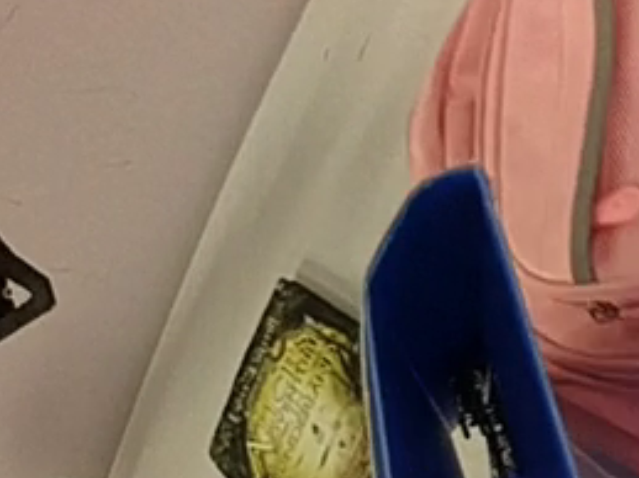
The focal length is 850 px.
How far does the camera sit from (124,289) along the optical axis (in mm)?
832

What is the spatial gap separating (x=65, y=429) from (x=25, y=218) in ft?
0.73

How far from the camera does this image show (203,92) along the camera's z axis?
2.689ft

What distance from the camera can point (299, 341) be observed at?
0.59 metres

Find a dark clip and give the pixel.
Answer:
(482, 415)

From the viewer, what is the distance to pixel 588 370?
1.061ft

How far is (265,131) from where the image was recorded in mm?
790

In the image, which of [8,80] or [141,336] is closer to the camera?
[8,80]

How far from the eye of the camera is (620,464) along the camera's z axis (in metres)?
0.35

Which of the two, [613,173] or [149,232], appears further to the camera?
[149,232]

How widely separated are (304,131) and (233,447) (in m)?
0.27

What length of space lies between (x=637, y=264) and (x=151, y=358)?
2.125 ft

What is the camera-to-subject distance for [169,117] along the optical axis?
0.81 meters

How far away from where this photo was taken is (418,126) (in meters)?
0.42

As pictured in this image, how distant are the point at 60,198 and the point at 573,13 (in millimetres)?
559

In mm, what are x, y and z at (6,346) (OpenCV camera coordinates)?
(-308, 99, 791)

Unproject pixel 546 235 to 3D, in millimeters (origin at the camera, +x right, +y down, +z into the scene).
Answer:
(90, -2, 332)

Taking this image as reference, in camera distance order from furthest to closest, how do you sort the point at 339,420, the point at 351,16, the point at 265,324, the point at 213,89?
1. the point at 213,89
2. the point at 351,16
3. the point at 265,324
4. the point at 339,420
